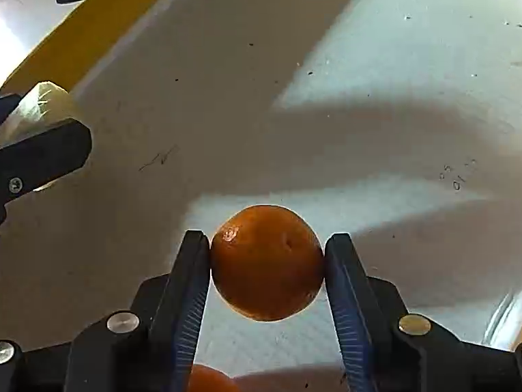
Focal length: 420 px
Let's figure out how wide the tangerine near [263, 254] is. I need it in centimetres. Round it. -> A grasp on the tangerine near [263, 254] requires a jaw opening of about 3 centimetres.
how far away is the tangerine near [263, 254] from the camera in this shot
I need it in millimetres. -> The tangerine near [263, 254] appears at a camera distance of 103 millimetres.
